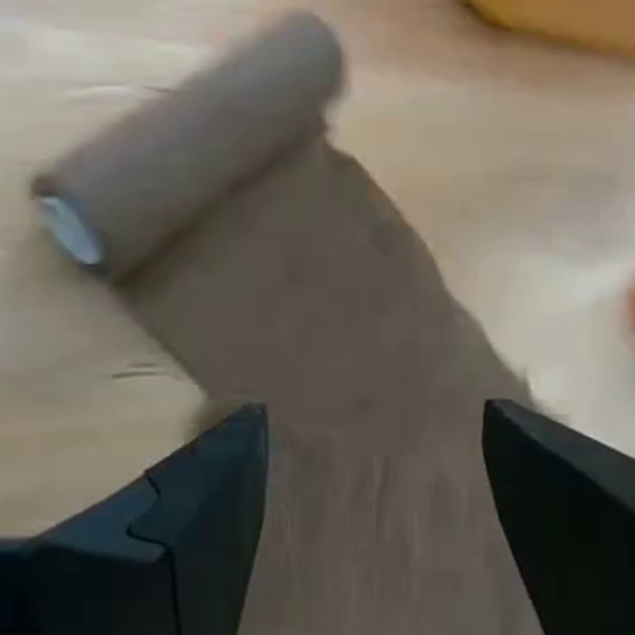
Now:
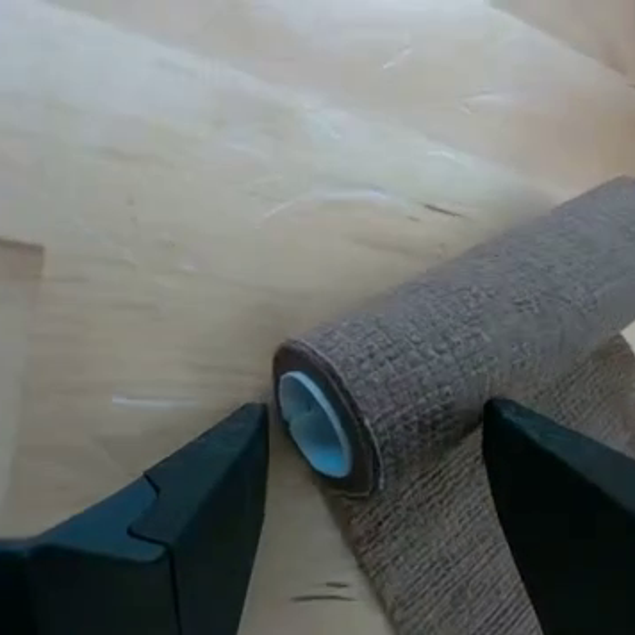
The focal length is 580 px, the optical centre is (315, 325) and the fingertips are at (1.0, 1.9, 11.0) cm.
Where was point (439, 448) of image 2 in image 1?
[172, 237]
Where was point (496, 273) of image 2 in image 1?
[187, 109]
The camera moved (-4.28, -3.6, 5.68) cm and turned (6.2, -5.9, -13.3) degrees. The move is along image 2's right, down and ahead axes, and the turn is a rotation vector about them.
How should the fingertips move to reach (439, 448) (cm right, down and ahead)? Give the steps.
Match in image 1: (172, 237)
Lens distortion: small
Without the rotation = (172, 237) rotated by (-6.2, 5.9, 13.3) degrees = (251, 278)
Parallax in x = 251 - 439 = -188 px
Pixels from centre = 251 - 315 = -64 px
Depth = (focal length × move right - pixels from centre × move ahead) / parallax = (580 × (-4.28) - (-64) × 5.68) / (-188) = (-2482.4 - (-363.52)) / (-188) = -2118.88 / (-188) = 11.3 cm
Right of the camera = (x - centre x) × depth / focal length = (439 - 315) × 11.3 / 580 = 2.4 cm
Down from the camera = (y - centre y) × depth / focal length = (448 - 325) × 11.3 / 580 = 2.4 cm
From the fingertips = (right, down, depth) - fingertips = (2.4, 2.4, 11.3) - (1.0, 1.9, 11.0) = (1.4, 0.5, 0.3) cm
Would closing now pinch that exact spot? yes
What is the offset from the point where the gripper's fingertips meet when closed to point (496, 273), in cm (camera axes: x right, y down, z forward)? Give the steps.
Match in image 1: (187, 109)
Lens distortion: small
Without the rotation = (187, 109) rotated by (-6.2, 5.9, 13.3) degrees = (295, 164)
Parallax in x = 295 - 496 = -201 px
Pixels from centre = 295 - 315 = -20 px
Depth = (focal length × move right - pixels from centre × move ahead) / parallax = (580 × (-4.28) - (-20) × 5.68) / (-201) = (-2482.4 - (-113.6)) / (-201) = -2368.8 / (-201) = 11.8 cm
Right of the camera = (x - centre x) × depth / focal length = (496 - 315) × 11.8 / 580 = 3.7 cm
Down from the camera = (y - centre y) × depth / focal length = (273 - 325) × 11.8 / 580 = -1.1 cm
From the fingertips = (right, down, depth) - fingertips = (3.7, -1.1, 11.8) - (1.0, 1.9, 11.0) = (2.7, -3.0, 0.8) cm
Would closing now pinch that exact spot? no
